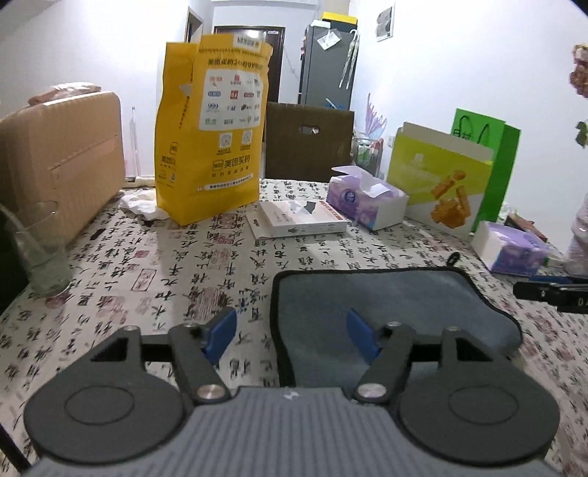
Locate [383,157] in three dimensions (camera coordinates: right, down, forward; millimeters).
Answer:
(701, -677, 1975)

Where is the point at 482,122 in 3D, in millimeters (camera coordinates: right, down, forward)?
(429, -276, 463)

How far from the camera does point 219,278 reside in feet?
1.08

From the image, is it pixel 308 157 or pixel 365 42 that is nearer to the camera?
pixel 308 157

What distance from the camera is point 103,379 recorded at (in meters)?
0.05

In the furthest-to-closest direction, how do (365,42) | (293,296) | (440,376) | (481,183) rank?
(365,42)
(481,183)
(293,296)
(440,376)

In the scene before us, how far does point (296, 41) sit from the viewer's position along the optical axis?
11.801ft

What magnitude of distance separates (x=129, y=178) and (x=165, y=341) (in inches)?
23.97

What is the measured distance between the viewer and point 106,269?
0.31 metres

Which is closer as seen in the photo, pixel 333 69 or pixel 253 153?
pixel 253 153

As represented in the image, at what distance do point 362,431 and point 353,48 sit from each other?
3268 mm

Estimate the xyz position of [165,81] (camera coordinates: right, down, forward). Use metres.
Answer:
(-0.199, -0.254, 0.339)

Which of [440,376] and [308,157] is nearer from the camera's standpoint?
[440,376]

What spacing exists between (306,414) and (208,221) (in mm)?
433

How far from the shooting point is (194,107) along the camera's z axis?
342 mm

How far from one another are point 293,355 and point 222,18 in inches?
198.44

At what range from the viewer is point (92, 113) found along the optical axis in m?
0.34

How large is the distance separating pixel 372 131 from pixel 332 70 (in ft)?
3.42

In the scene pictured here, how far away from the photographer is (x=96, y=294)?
270mm

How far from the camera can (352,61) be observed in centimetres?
247.3

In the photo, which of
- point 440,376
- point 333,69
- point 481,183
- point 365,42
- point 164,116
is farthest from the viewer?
point 333,69

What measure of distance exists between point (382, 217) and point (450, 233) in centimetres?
17.3

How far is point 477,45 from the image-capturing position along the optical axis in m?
0.77
